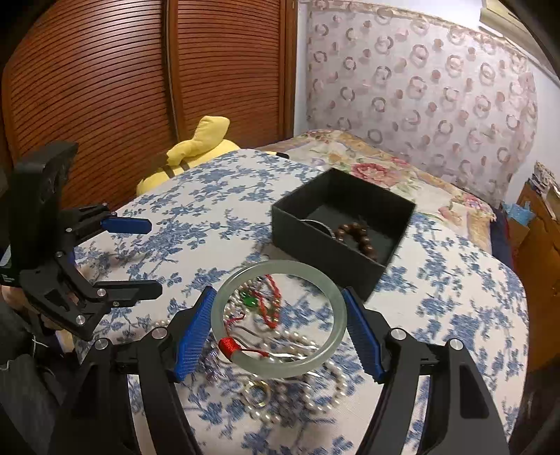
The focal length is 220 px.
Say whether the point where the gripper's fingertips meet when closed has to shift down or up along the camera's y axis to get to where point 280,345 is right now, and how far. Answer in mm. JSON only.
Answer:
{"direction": "down", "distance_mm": 57}

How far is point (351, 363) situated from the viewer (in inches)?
6.06

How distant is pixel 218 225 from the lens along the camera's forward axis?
0.923 ft

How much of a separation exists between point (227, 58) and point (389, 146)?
1.621m

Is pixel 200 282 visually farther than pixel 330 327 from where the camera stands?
Yes

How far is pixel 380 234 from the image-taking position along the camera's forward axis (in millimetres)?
269

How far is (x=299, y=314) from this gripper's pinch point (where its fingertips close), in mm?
74

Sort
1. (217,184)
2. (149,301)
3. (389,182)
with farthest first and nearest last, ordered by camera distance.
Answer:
(389,182) → (217,184) → (149,301)

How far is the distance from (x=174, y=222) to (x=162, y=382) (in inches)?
10.65

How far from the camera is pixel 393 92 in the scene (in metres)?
1.380

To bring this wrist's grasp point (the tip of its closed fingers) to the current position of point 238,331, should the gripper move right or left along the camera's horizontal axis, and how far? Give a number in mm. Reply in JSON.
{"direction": "left", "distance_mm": 37}

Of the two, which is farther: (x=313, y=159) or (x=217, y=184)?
(x=313, y=159)

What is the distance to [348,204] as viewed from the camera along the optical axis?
0.293 metres

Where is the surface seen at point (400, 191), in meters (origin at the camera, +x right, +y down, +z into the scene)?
(0.585, -0.216, 0.905)

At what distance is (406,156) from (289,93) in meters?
1.206

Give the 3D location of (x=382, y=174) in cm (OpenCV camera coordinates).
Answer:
(54.3, -32.7, 101.3)

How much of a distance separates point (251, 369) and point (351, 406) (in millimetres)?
109

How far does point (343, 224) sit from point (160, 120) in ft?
2.776

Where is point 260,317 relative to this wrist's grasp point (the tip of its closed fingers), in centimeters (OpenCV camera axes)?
(-1.8, 3.9, 5.9)

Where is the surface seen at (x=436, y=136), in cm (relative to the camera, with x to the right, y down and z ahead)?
(137.6, -86.7, 135.3)

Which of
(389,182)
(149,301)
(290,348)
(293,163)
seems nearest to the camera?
(290,348)

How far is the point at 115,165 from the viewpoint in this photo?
62.2 cm

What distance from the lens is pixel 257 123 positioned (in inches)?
43.62

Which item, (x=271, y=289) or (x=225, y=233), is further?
(x=225, y=233)

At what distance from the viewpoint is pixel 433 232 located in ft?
0.901

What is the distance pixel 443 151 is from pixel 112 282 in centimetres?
216.3

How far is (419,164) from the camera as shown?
1615 millimetres
